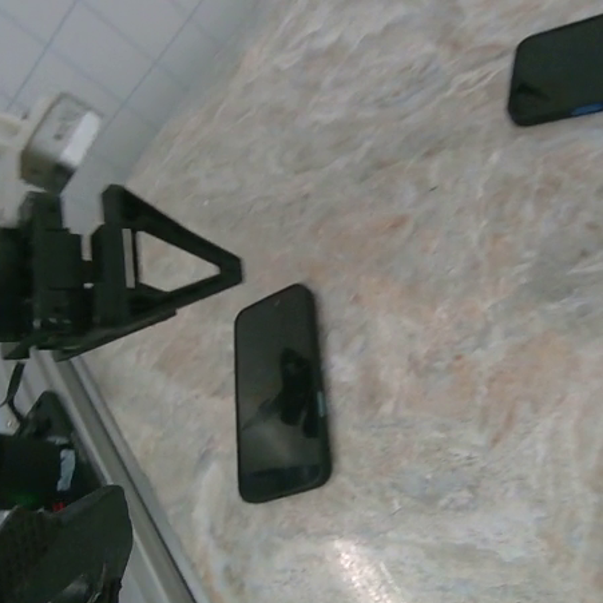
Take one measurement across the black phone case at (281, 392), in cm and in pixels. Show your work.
Real size ≈ 15.1 cm
Opposite edges: (277, 291), (286, 495)
Size in the image = √((286 − 277)² + (495 − 291)²) = 204 px
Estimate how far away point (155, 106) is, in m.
0.669
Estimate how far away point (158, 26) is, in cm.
62.8
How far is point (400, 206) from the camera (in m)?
0.382
